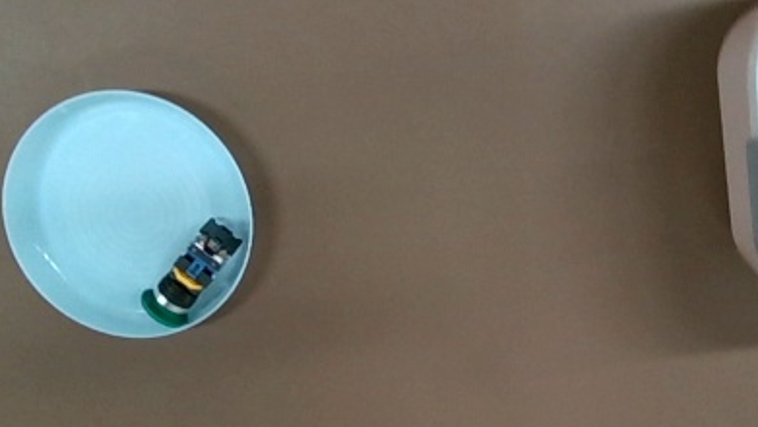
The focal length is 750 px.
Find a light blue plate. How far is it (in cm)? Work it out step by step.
Position in the image: (113, 179)
Edge pixels: (4, 214), (251, 214)
Apparent size = 251 - 4 = 247 px
True size ≈ 18.2 cm
Distance from the camera = focal length × true size / apparent size = 750 × 18.2 / 247 = 55.3 cm
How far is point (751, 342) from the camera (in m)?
0.570
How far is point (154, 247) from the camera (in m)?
0.567
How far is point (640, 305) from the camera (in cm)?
56.6
